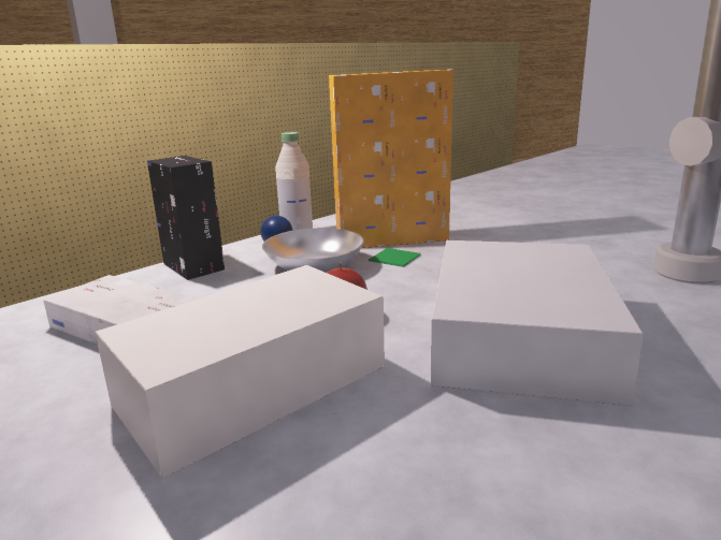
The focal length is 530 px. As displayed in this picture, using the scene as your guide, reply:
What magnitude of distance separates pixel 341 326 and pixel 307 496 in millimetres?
154

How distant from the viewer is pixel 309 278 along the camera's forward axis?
0.567m

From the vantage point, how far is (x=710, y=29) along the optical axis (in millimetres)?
641

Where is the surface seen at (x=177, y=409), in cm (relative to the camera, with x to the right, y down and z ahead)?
(-13.8, 10.5, 39.6)

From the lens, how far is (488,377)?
496 millimetres

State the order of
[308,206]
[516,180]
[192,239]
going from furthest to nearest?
[516,180] → [308,206] → [192,239]

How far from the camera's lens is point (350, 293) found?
52.6 centimetres

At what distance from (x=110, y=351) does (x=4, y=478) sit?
12.1 centimetres

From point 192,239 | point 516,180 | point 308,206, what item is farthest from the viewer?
point 516,180

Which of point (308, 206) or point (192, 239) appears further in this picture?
point (308, 206)

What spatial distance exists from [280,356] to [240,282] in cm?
34.4

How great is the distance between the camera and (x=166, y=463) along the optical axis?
401 millimetres

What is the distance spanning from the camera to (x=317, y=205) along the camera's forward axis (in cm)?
145.3

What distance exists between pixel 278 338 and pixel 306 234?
1.486 feet

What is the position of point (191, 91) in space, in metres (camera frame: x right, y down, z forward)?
(-0.367, -0.388, 1.117)

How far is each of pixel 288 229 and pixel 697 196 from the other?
591 millimetres

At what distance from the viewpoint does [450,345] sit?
49.2 centimetres

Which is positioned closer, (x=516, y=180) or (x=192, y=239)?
(x=192, y=239)

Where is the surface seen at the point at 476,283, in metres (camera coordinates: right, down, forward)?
(0.121, 0.014, 0.560)

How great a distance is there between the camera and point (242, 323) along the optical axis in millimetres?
470

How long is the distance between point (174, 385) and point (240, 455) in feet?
0.276

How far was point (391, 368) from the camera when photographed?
542mm

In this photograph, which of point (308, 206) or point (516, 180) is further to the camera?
point (516, 180)
